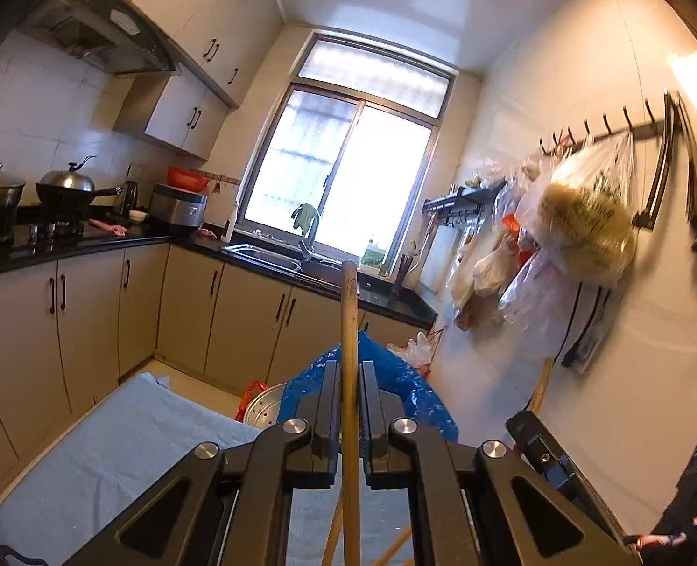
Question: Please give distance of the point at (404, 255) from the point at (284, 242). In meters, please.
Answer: About 0.795 m.

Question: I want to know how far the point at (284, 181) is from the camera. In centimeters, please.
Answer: 189.6 cm, roughly.

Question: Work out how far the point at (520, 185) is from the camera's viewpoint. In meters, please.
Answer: 0.625 m from the camera.

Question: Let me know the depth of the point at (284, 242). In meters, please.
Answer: Around 1.901 m.

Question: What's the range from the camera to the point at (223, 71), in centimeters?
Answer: Depth: 123.7 cm.

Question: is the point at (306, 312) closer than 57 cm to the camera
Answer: nope

